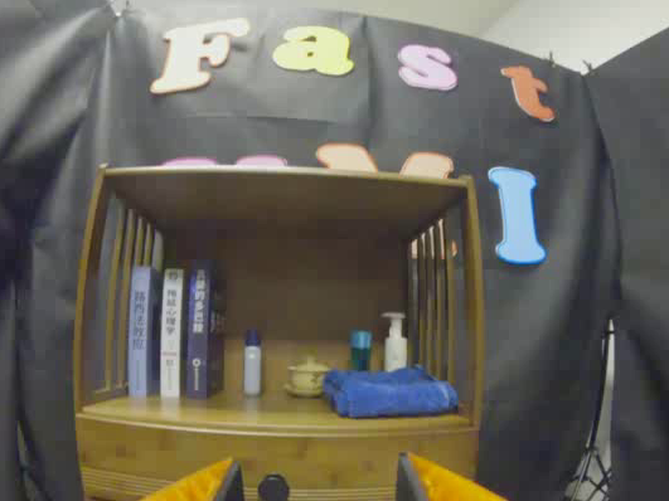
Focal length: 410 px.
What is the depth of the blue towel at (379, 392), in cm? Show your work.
Physical span ≈ 18.7 cm
Edges: (327, 395), (454, 389)
Span in pixels = √((454 - 327)² + (395 - 389)²) = 127 px
Distance = focal length · physical span / span in pixels = 410 · 18.7 / 127 = 60.4 cm
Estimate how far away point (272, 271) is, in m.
0.874
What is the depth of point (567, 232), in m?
1.019
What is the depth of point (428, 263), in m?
0.754
